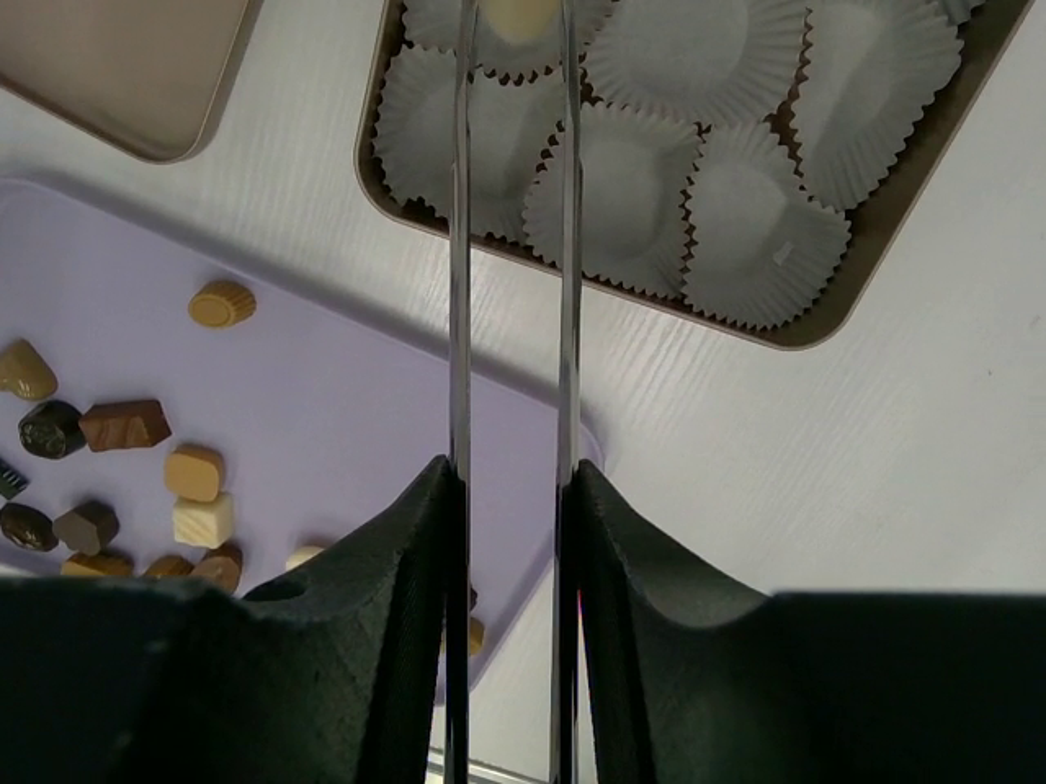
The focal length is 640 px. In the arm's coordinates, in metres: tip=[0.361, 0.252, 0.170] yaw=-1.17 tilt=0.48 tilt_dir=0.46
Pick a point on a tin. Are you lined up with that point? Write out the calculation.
Tin: at (867, 270)
Going straight down, the gripper lands at: (531, 303)
Gap right in the image ≈ 0.120 m
Gap up in the image ≈ 0.029 m
Image right, in the arm's axes = (cos(yaw), sin(yaw)) = (cos(-1.17), sin(-1.17)) = (0.390, -0.921)
Image up, in the arm's axes = (-sin(yaw), cos(yaw)) = (0.921, 0.390)
Move = gap right · image right + gap up · image up = 0.120 · (0.390, -0.921) + 0.029 · (0.921, 0.390) = (0.074, -0.099) m
Goal = tip + move = (0.361, 0.252) + (0.074, -0.099) = (0.435, 0.153) m
Distance to move = √(0.074² + (-0.099)²) = 0.124 m
Lined up (within 0.02 m)? 0.124 ≥ 0.02, so no
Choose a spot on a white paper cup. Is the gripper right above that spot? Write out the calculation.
White paper cup: at (631, 180)
Going straight down, the gripper lands at: (531, 303)
Gap right in the image ≈ 0.041 m
Gap up in the image ≈ 0.054 m
Image right, in the arm's axes = (cos(yaw), sin(yaw)) = (cos(-1.17), sin(-1.17)) = (0.390, -0.921)
Image up, in the arm's axes = (-sin(yaw), cos(yaw)) = (0.921, 0.390)
Move = gap right · image right + gap up · image up = 0.041 · (0.390, -0.921) + 0.054 · (0.921, 0.390) = (0.066, -0.017) m
Goal = tip + move = (0.361, 0.252) + (0.066, -0.017) = (0.427, 0.235) m
Distance to move = √(0.066² + (-0.017)²) = 0.068 m
Lined up (within 0.02 m)? 0.068 ≥ 0.02, so no
